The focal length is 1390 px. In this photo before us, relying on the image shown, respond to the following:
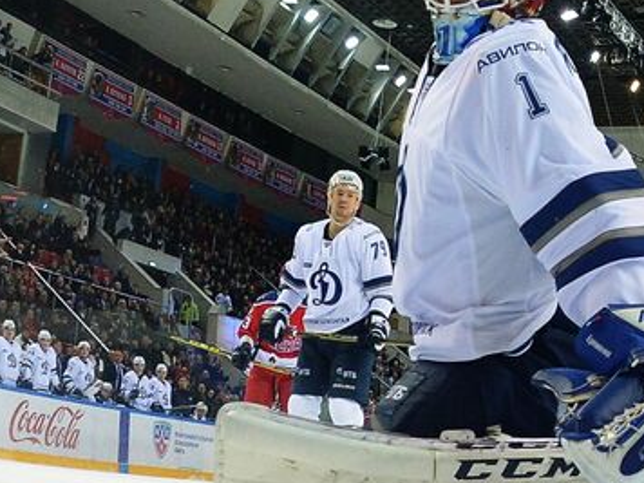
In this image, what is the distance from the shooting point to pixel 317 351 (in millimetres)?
6206

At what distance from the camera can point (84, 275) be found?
1623cm

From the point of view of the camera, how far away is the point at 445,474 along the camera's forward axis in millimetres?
2275

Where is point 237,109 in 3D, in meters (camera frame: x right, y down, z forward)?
(-1.28, -2.03, 21.77)

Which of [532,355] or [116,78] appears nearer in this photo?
[532,355]

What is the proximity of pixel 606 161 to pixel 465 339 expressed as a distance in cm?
55

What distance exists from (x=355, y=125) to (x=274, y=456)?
19700mm

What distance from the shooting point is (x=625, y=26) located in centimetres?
1742

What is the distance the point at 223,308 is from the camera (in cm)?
1797

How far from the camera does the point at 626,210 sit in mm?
1981

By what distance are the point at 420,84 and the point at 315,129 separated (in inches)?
784

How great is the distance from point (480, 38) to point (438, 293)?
47cm

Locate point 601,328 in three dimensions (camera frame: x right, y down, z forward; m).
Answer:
(0.38, 0.12, 1.88)

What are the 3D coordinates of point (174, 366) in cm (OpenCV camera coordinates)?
(-158, 134, 1506)

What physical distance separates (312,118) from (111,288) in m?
6.59

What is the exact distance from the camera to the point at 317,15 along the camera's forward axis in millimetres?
19178

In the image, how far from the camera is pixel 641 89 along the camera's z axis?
22062mm

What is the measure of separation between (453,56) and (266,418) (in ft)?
2.41

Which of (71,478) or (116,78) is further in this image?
(116,78)

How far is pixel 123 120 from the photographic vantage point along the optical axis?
19537 mm

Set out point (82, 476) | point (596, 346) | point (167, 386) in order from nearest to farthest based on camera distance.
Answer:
point (596, 346) < point (82, 476) < point (167, 386)

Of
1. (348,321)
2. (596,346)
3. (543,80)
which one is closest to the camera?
(596,346)

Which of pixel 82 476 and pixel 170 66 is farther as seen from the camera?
pixel 170 66
